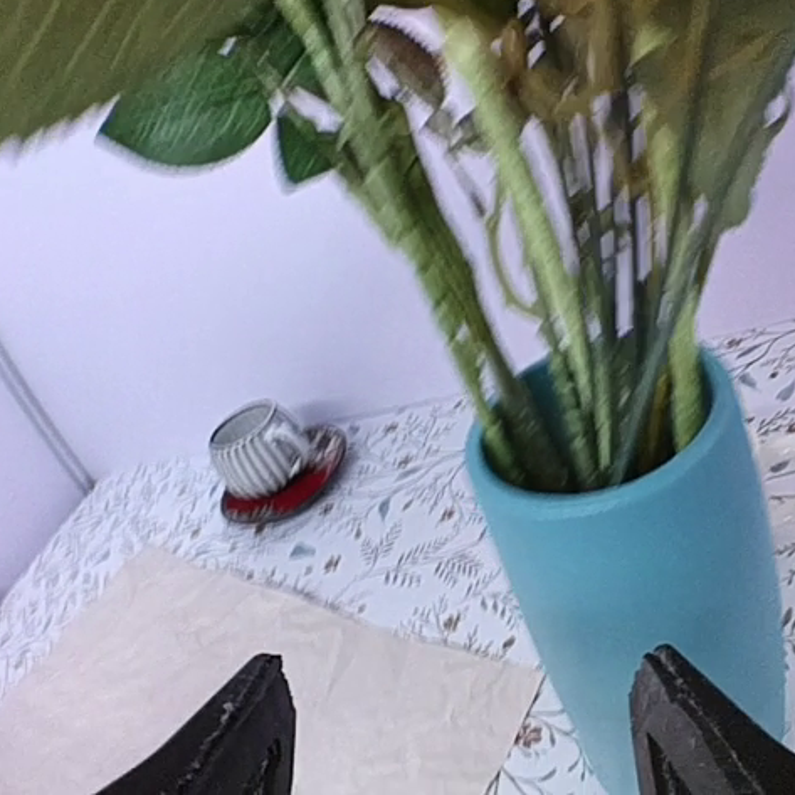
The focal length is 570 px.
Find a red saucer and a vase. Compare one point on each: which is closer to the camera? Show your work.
Red saucer: pixel (311, 483), depth ≈ 56.9 cm
Vase: pixel (644, 563), depth ≈ 11.5 cm
Compare the depths: 11.5 < 56.9
Closer: vase
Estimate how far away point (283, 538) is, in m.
0.523
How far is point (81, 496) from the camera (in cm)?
87.1
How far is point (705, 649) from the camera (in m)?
0.127
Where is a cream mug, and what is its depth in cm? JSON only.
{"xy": [259, 449], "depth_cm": 54.3}
